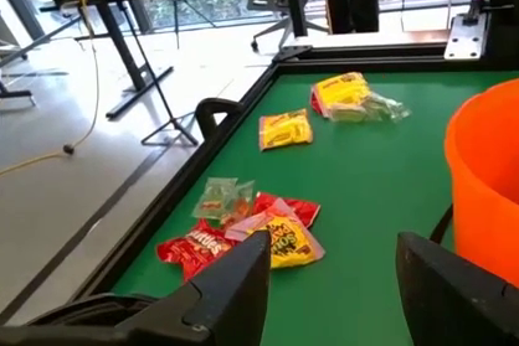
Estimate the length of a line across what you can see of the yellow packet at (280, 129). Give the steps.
True size ≈ 7.0 cm
Opposite edges: (260, 133), (309, 125)
Apparent size = √((309 − 260)² + (133 − 125)²) = 50 px
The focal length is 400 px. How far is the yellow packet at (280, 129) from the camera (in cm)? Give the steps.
Distance from the camera = focal length × true size ÷ apparent size = 400 × 7.0 ÷ 50 = 56.0 cm
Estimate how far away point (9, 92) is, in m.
3.340
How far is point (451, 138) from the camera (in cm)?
26.9
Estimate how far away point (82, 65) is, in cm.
375.2
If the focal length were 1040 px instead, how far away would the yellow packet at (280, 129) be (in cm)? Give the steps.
Distance from the camera = focal length × true size ÷ apparent size = 1040 × 7.0 ÷ 50 = 145.6 cm
